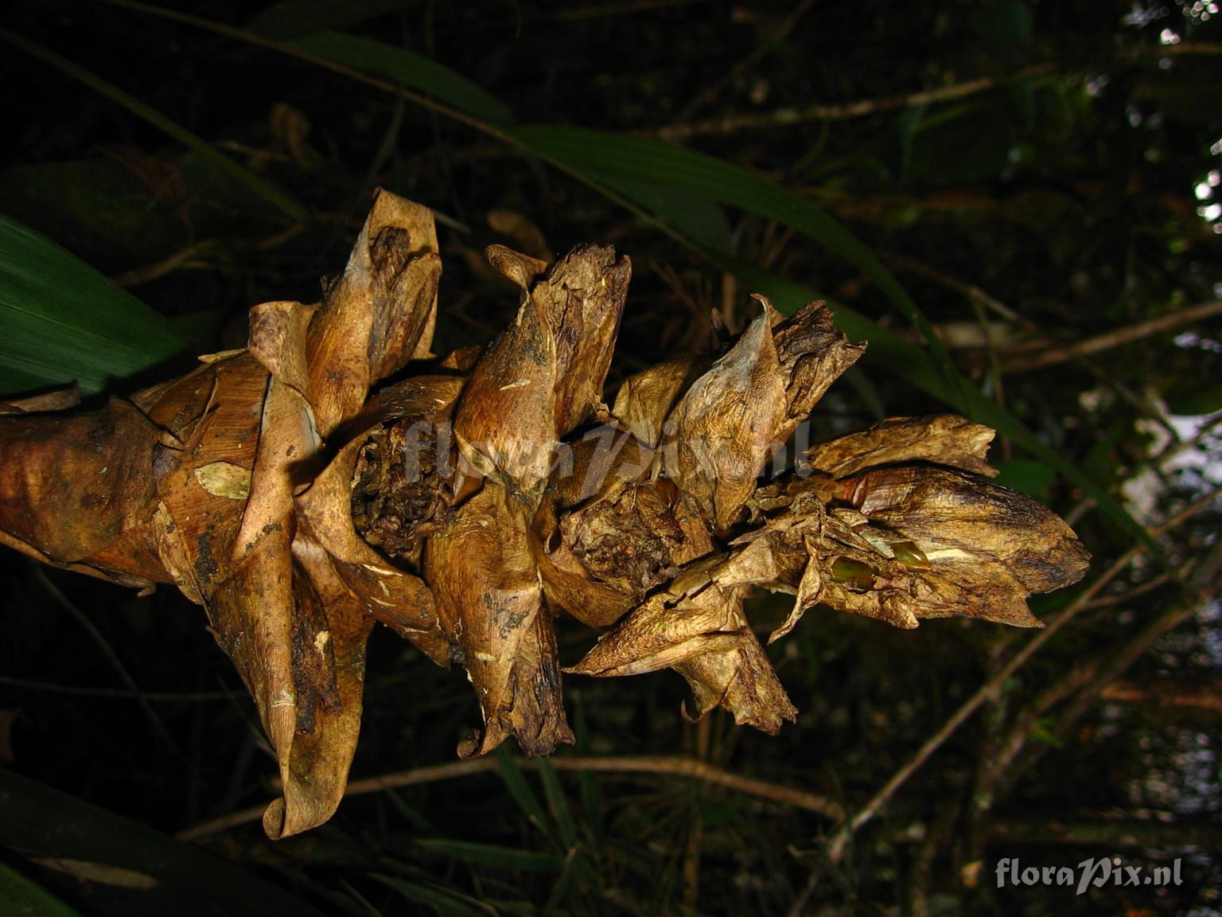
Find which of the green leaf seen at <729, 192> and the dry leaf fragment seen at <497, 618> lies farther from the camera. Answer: the green leaf
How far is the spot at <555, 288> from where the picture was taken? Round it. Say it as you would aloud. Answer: nineteen centimetres
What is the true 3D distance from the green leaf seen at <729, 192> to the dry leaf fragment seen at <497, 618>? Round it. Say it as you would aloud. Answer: seventeen centimetres
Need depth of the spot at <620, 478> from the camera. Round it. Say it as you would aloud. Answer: eighteen centimetres
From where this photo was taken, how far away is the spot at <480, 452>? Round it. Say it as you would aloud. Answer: eighteen centimetres
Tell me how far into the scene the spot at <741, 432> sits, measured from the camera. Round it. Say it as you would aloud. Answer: eighteen centimetres
